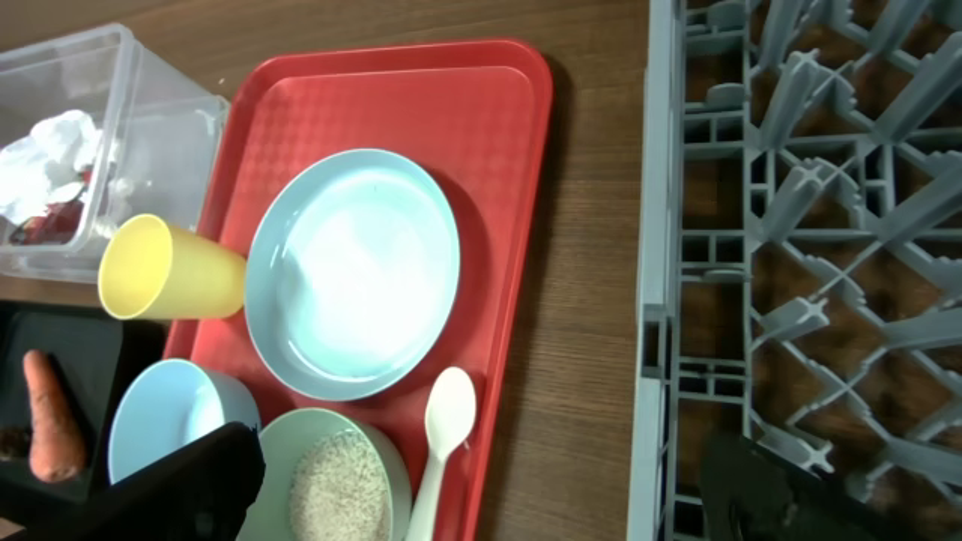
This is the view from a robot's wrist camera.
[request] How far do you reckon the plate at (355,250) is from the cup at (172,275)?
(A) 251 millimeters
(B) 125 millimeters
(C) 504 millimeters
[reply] (B) 125 millimeters
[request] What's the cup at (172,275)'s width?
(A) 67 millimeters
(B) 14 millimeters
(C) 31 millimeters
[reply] (A) 67 millimeters
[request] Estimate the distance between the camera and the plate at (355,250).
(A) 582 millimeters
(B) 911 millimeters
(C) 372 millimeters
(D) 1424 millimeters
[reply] (C) 372 millimeters
